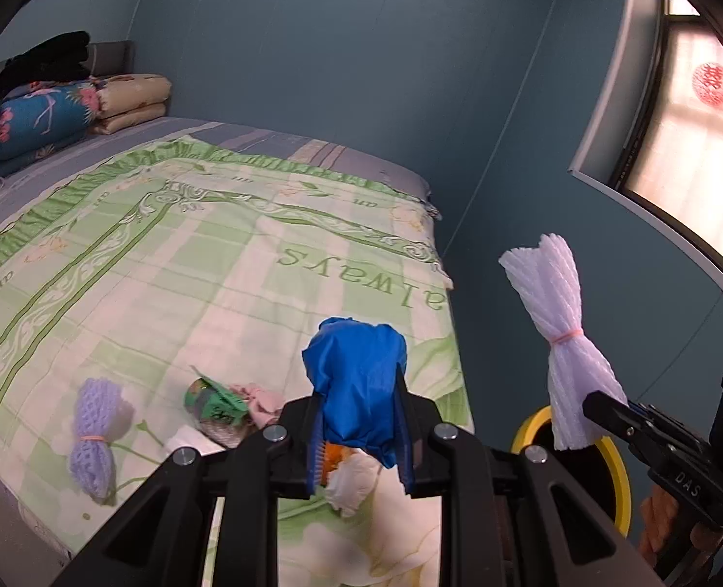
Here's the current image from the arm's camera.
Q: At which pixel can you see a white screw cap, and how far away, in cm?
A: I don't see a white screw cap.
Q: Locate the crumpled blue plastic bag with one point.
A: (357, 386)
Q: camera to the bed near (162, 263) longer than camera to the surface at (541, 220)?
A: Nope.
Q: Find the green wrapper and give the pixel.
A: (213, 402)
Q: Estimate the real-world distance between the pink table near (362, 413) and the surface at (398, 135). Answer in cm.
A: This image doesn't seem to have a pink table in it.
